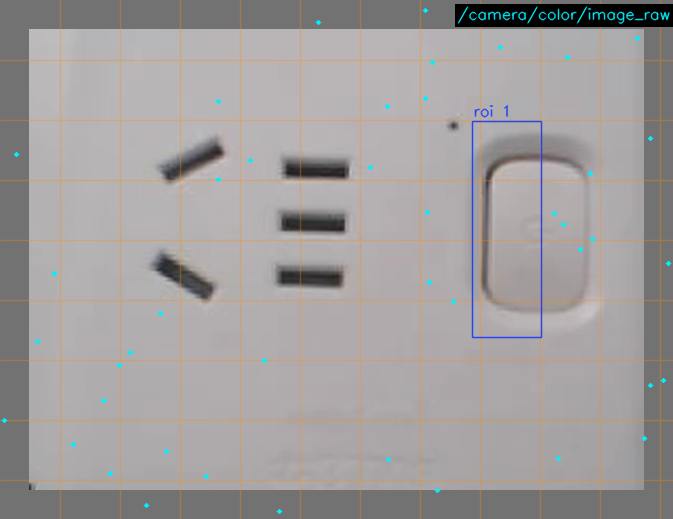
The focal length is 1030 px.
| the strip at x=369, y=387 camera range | 4 in |
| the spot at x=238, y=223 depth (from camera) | 5 in |
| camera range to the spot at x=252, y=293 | 4 in |
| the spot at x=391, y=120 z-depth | 5 in |
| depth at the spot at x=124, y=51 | 5 in |
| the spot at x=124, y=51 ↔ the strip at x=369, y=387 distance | 2 in |
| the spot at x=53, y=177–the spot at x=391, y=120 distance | 2 in |
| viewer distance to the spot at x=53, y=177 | 6 in |
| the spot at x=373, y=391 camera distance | 4 in |
